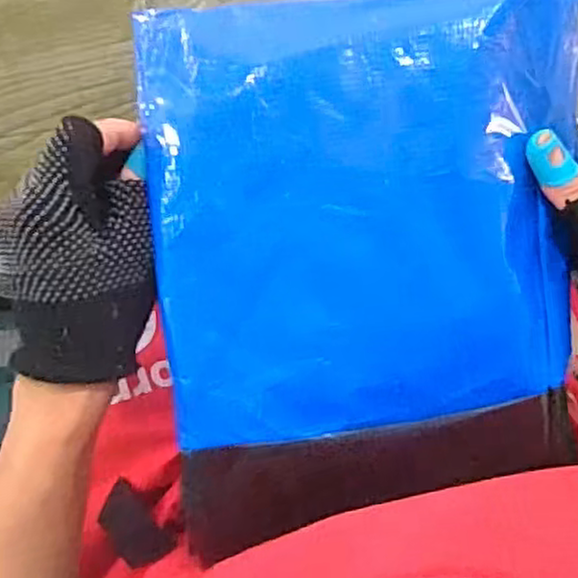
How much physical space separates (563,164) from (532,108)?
3.0 cm

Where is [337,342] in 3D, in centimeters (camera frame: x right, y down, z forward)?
(2.4, 2.3, 31.0)

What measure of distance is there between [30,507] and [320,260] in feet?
0.559

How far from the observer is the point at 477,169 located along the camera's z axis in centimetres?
30.3

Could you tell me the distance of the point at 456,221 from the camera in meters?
0.305

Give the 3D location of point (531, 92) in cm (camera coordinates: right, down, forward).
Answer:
(11.3, -9.2, 30.2)

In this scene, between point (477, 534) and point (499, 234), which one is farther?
point (499, 234)

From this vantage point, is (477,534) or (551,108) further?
(551,108)

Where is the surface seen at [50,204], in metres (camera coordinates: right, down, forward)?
(-0.100, -0.037, 0.305)

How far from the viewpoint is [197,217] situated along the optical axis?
1.041 ft

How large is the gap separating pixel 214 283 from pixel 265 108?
0.084 meters

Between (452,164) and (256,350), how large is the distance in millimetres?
122

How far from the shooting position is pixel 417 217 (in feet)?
0.998

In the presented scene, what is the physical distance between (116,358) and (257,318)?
2.74 inches

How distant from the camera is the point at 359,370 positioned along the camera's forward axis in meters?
0.309

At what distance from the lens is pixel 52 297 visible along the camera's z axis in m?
0.315

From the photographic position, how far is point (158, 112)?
33.0 cm

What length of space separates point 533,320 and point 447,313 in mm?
44

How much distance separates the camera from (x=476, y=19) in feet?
0.969

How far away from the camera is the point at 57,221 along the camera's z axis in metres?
0.307
